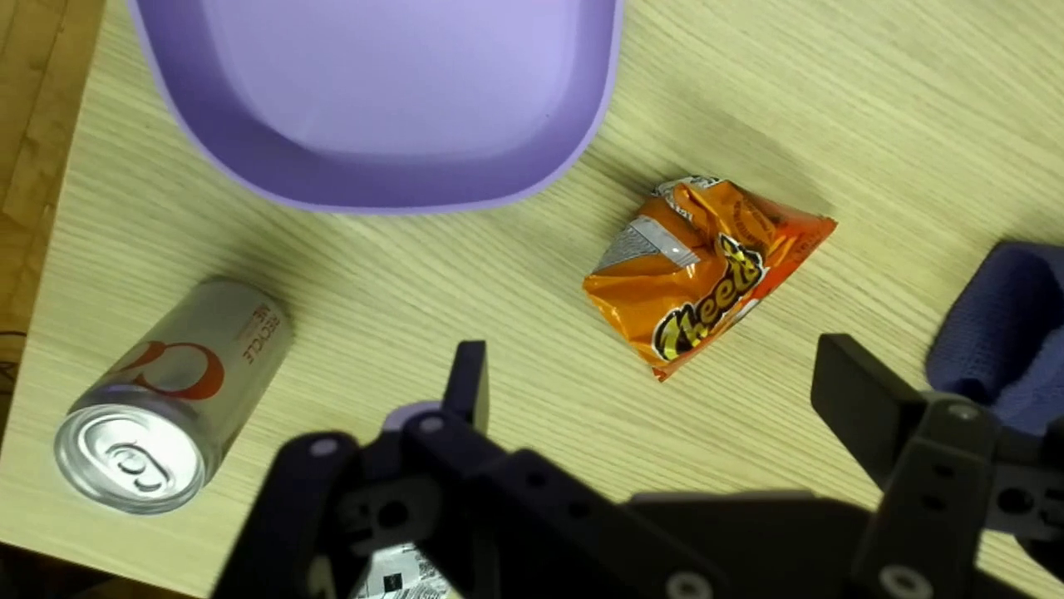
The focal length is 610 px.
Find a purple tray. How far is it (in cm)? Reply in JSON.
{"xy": [400, 91], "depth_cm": 27.0}
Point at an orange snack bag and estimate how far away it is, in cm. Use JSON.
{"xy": [706, 274], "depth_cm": 24.5}
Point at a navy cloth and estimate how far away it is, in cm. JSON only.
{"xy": [998, 324], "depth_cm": 32.2}
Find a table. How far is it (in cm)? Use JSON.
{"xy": [514, 292], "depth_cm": 31.9}
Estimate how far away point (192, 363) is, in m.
0.24
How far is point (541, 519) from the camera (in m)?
0.08
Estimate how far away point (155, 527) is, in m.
0.39
